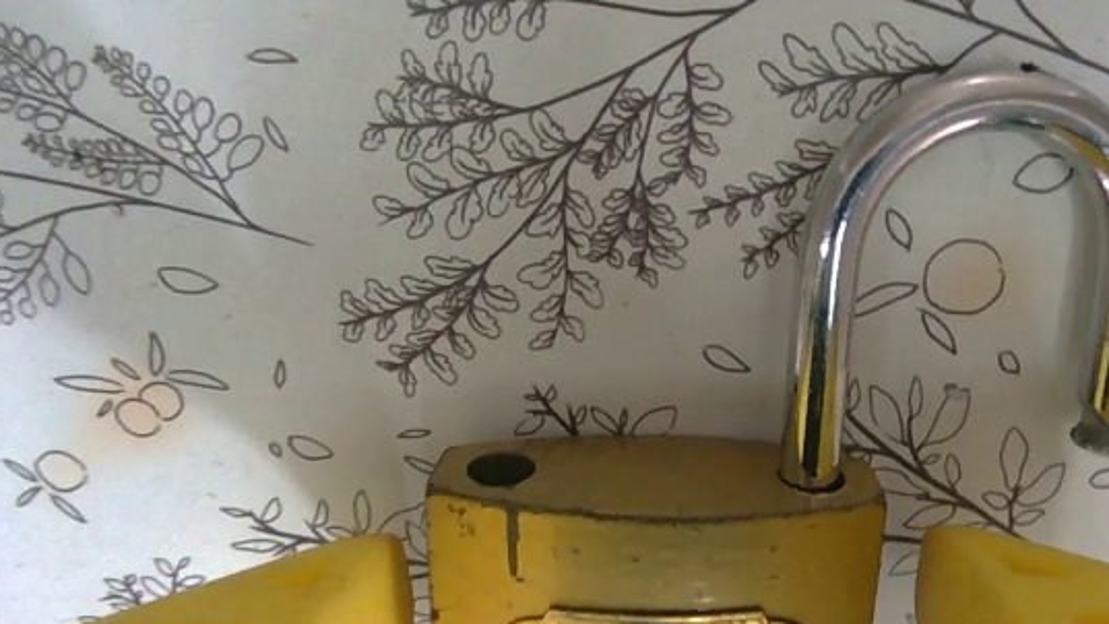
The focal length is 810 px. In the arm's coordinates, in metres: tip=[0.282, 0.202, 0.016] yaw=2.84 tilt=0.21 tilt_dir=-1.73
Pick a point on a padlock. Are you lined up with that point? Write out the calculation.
Padlock: pixel (645, 596)
Spot straight below the gripper: (664, 571)
Error right in the picture ≈ -0.002 m
Error up in the picture ≈ 0.006 m (measured parallel to the ground, though from here the point appears below the landing spot)
Picture right, in the arm's axes = (cos(yaw), sin(yaw)) = (cos(2.84), sin(2.84)) = (-0.955, 0.297)
Picture up, in the arm's axes = (-sin(yaw), cos(yaw)) = (-0.297, -0.955)
Move = error right × picture right + error up × picture up = -0.002 × (-0.955, 0.297) + 0.006 × (-0.297, -0.955) = (0.000, -0.006) m
Target = tip + move = (0.282, 0.202) + (0.000, -0.006) = (0.282, 0.196) m
Distance to move = √(0.000² + (-0.006)²) = 0.006 m
Lined up (within 0.02 m)? 0.006 < 0.02, so yes
